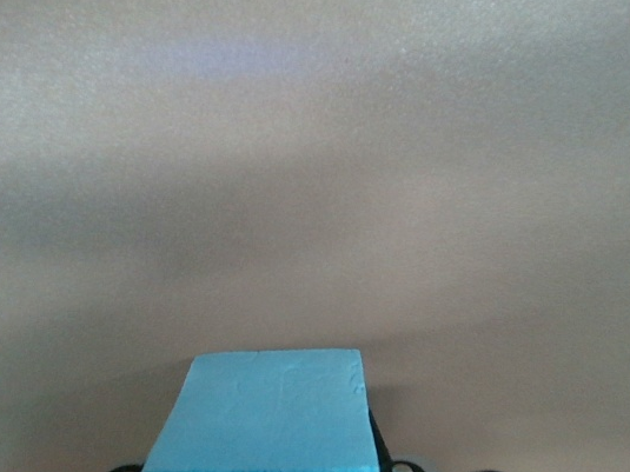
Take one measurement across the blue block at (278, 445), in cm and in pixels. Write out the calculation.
Actual span ≈ 5.6 cm
Edge pixels: (154, 445), (373, 445)
Span in pixels = 373 − 154 = 219 px
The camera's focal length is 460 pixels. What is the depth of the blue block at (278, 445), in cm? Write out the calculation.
Distance from the camera = focal length × actual span ÷ span in pixels = 460 × 5.6 ÷ 219 = 11.8 cm
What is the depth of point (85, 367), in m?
0.167
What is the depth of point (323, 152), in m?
0.137
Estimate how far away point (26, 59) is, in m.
0.129
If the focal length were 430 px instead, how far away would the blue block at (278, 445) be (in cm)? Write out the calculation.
Distance from the camera = focal length × actual span ÷ span in pixels = 430 × 5.6 ÷ 219 = 11.0 cm
